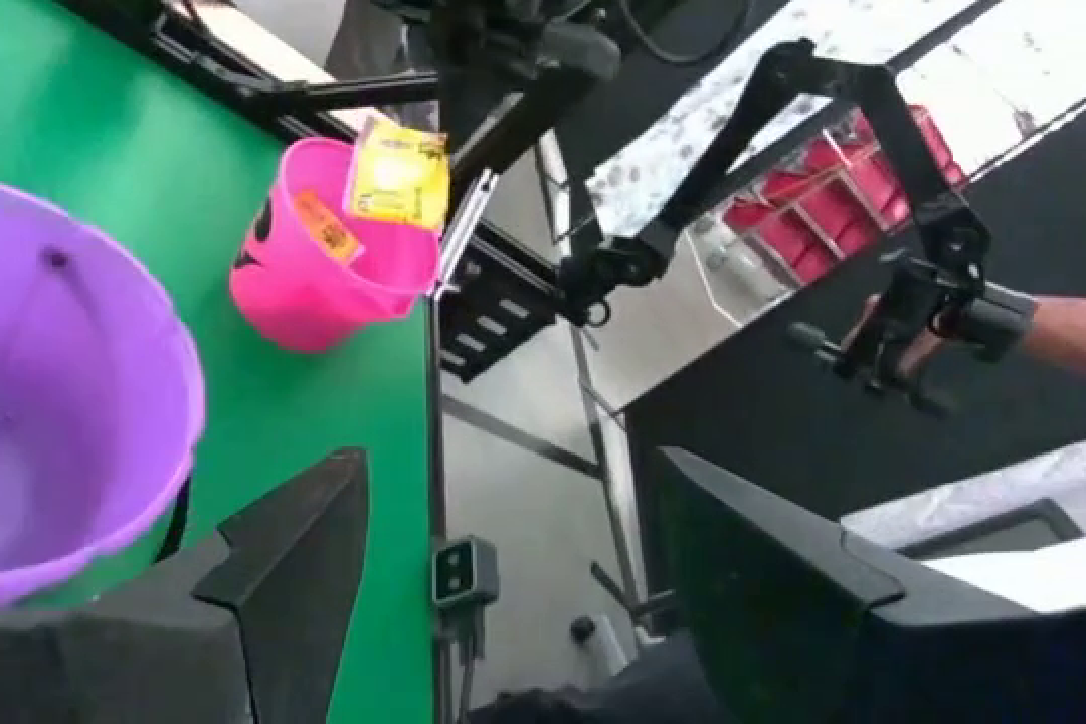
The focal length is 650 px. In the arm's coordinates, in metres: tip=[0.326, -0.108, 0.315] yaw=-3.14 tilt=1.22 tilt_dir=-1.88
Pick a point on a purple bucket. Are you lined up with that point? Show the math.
Purple bucket: at (9, 383)
Where the gripper would land, going straight down: below the picture
Gap right in the picture ≈ -0.089 m
Gap up in the picture ≈ 0.173 m
Picture right, in the arm's axes = (cos(yaw), sin(yaw)) = (cos(-3.14), sin(-3.14)) = (-1.000, -0.002)
Picture up, in the arm's axes = (-sin(yaw), cos(yaw)) = (0.002, -1.000)
Move = gap right · picture right + gap up · picture up = -0.089 · (-1.000, -0.002) + 0.173 · (0.002, -1.000) = (0.089, -0.173) m
New position = tip + move = (0.326, -0.108) + (0.089, -0.173) = (0.415, -0.281) m
Length of the move = √(0.089² + (-0.173)²) = 0.195 m
Lined up (within 0.02 m)? 0.195 ≥ 0.02, so no
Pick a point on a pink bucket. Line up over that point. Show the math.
Pink bucket: at (308, 298)
Where the gripper would land, going straight down: below the picture
Gap right in the picture ≈ 0.047 m
Gap up in the picture ≈ 0.300 m
Picture right, in the arm's axes = (cos(yaw), sin(yaw)) = (cos(-3.14), sin(-3.14)) = (-1.000, -0.002)
Picture up, in the arm's axes = (-sin(yaw), cos(yaw)) = (0.002, -1.000)
Move = gap right · picture right + gap up · picture up = 0.047 · (-1.000, -0.002) + 0.300 · (0.002, -1.000) = (-0.046, -0.300) m
New position = tip + move = (0.326, -0.108) + (-0.046, -0.300) = (0.280, -0.408) m
Length of the move = √((-0.046)² + (-0.300)²) = 0.304 m
Lined up to begin with (within 0.02 m)? 0.304 ≥ 0.02, so no
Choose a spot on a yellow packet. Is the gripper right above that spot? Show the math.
Yellow packet: at (399, 184)
Where the gripper would land, going straight down: below the picture
Gap right in the picture ≈ 0.055 m
Gap up in the picture ≈ 0.339 m
Picture right, in the arm's axes = (cos(yaw), sin(yaw)) = (cos(-3.14), sin(-3.14)) = (-1.000, -0.002)
Picture up, in the arm's axes = (-sin(yaw), cos(yaw)) = (0.002, -1.000)
Move = gap right · picture right + gap up · picture up = 0.055 · (-1.000, -0.002) + 0.339 · (0.002, -1.000) = (-0.054, -0.339) m
New position = tip + move = (0.326, -0.108) + (-0.054, -0.339) = (0.272, -0.447) m
Length of the move = √((-0.054)² + (-0.339)²) = 0.343 m
Lined up (within 0.02 m)? 0.343 ≥ 0.02, so no
